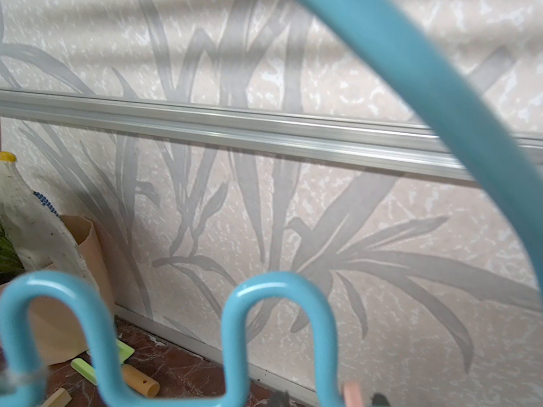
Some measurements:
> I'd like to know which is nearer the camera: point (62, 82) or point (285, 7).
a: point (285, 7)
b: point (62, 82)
a
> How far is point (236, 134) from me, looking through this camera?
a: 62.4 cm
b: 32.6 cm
b
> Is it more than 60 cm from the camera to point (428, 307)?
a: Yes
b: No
b
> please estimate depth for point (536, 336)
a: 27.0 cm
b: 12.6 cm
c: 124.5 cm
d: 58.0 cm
a
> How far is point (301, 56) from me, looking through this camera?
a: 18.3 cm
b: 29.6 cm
b
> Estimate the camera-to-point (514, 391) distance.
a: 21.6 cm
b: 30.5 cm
b
